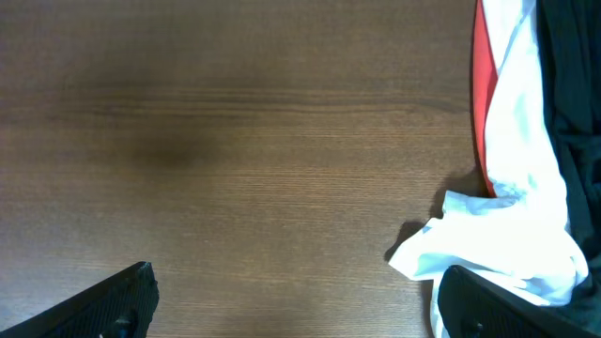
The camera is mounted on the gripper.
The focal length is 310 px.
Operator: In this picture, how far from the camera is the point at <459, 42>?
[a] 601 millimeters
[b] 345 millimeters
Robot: b
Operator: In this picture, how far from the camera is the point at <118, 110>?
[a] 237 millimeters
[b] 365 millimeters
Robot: b
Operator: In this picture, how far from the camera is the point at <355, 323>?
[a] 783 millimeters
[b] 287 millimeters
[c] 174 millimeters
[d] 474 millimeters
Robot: b
